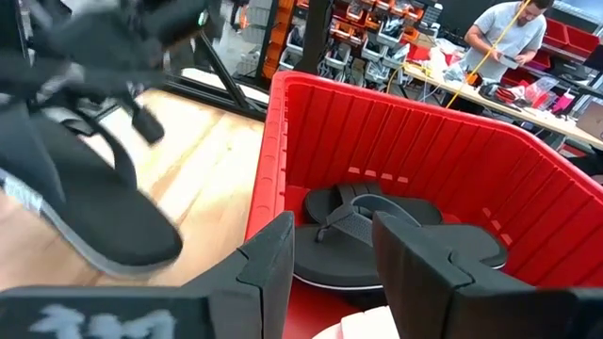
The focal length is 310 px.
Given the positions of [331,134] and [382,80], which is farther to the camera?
[382,80]

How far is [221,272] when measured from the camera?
0.063 meters

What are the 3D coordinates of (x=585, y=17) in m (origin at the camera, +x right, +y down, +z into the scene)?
(3.972, -2.163, 4.262)

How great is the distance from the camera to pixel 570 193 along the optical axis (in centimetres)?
41.6

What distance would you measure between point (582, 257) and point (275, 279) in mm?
487

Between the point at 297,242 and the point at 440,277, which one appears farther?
the point at 297,242

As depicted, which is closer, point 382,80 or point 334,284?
point 334,284

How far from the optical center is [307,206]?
515 mm

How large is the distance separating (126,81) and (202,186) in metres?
0.281

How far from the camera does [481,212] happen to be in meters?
0.572

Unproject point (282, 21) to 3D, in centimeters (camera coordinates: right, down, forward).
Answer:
(-16.8, -123.4, 250.3)

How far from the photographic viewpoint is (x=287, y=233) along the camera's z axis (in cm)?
8.6

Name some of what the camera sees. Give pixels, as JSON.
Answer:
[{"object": "flip-flop", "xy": [85, 207]}]

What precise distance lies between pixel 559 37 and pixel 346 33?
3.834 m

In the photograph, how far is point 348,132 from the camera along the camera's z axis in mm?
526

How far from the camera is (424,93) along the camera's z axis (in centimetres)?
256.0

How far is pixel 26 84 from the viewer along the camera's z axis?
0.245m

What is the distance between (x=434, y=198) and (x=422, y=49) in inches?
93.21
